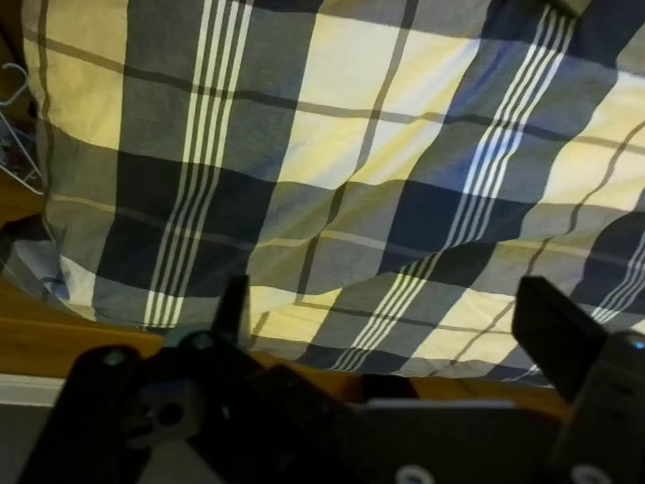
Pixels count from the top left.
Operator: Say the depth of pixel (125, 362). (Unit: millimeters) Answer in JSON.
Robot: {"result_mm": 103}
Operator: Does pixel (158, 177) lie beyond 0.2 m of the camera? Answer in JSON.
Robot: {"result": true}
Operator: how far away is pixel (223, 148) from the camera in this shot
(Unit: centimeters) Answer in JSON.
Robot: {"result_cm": 47.0}
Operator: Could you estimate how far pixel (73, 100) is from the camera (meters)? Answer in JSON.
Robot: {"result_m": 0.434}
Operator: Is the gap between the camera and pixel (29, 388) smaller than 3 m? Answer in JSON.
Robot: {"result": true}
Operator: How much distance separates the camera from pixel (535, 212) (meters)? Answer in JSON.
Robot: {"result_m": 0.578}
